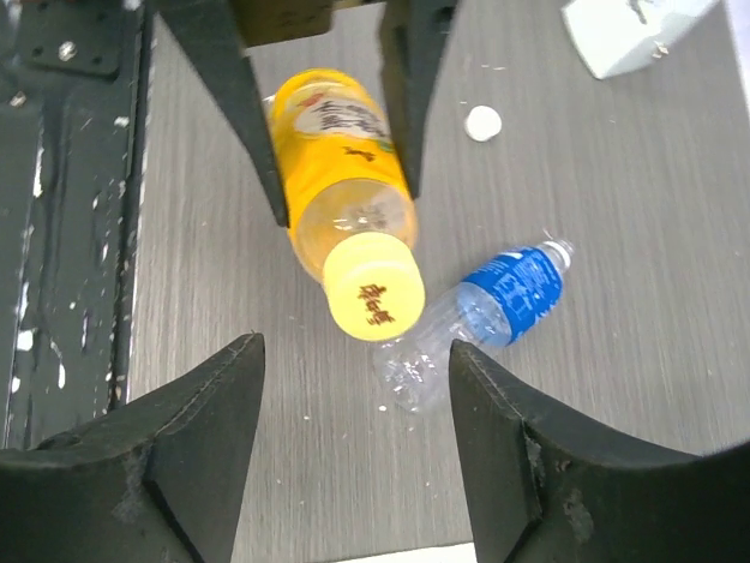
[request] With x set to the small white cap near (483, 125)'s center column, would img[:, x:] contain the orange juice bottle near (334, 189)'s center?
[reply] no
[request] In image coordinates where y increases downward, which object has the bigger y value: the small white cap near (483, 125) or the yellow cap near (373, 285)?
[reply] the yellow cap
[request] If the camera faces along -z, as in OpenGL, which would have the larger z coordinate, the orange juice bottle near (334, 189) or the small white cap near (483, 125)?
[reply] the orange juice bottle
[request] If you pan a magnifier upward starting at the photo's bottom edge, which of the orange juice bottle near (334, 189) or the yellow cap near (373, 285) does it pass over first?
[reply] the yellow cap
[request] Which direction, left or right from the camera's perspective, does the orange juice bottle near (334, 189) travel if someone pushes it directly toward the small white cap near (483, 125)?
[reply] right
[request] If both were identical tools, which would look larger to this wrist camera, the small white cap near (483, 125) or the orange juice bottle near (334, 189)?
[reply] the orange juice bottle
